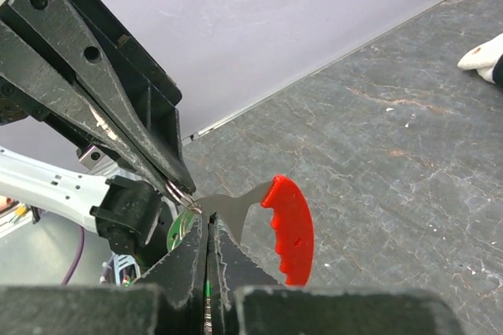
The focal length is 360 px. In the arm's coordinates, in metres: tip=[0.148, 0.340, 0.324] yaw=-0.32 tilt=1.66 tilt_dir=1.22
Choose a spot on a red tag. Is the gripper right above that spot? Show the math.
Red tag: pixel (289, 231)
Where the gripper would land: below the picture
Offset right in the picture ≈ 0.023 m
Offset up in the picture ≈ 0.034 m
Picture right, in the arm's axes = (cos(yaw), sin(yaw)) = (cos(-0.32), sin(-0.32)) = (0.949, -0.315)
Picture up, in the arm's axes = (-sin(yaw), cos(yaw)) = (0.315, 0.949)
Move = offset right * picture right + offset up * picture up = 0.023 * (0.949, -0.315) + 0.034 * (0.315, 0.949) = (0.033, 0.025) m
New position = tip + move = (0.148, 0.340) + (0.033, 0.025) = (0.181, 0.365) m
Distance to move = sqrt(0.033^2 + 0.025^2) = 0.041 m
Lined up (within 0.02 m)? 0.041 >= 0.02, so no
